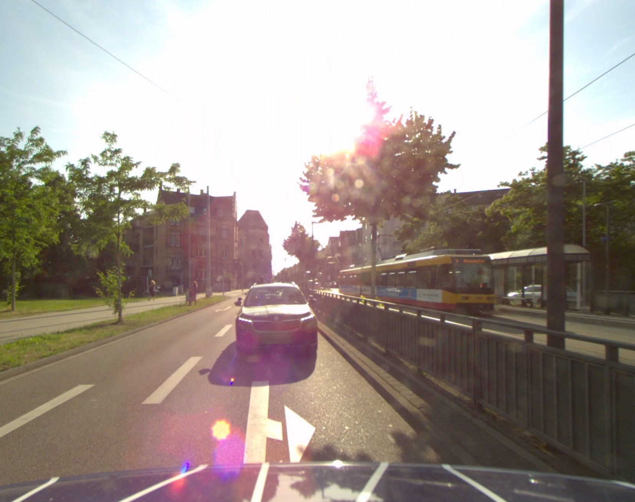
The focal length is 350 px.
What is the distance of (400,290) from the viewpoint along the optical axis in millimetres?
23378

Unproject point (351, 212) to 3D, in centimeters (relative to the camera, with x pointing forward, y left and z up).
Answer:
(950, -81, 98)

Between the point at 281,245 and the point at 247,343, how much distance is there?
23.3m

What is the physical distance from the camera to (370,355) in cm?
708

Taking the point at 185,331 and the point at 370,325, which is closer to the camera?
the point at 370,325

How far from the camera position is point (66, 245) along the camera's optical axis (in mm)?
36201

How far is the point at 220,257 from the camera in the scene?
60339mm

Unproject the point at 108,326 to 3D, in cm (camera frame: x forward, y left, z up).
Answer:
(1195, 783, -278)

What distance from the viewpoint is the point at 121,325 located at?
12.1 meters

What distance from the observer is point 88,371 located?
20.6ft

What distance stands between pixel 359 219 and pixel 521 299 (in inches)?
604

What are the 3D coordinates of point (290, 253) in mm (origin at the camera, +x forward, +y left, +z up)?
(28554, 2339, -223)

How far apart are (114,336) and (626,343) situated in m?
14.7

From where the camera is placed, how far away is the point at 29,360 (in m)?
6.57

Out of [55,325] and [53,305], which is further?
[53,305]

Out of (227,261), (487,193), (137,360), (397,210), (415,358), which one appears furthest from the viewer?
(487,193)

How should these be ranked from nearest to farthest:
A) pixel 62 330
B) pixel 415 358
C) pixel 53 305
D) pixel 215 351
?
pixel 415 358, pixel 215 351, pixel 62 330, pixel 53 305

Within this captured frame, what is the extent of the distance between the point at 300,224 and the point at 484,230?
28139 mm

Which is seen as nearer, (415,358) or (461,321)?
(415,358)

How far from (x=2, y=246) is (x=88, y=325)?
318 inches

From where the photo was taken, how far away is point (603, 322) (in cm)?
1315

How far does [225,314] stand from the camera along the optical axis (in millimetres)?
18389

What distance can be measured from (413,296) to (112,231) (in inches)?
643
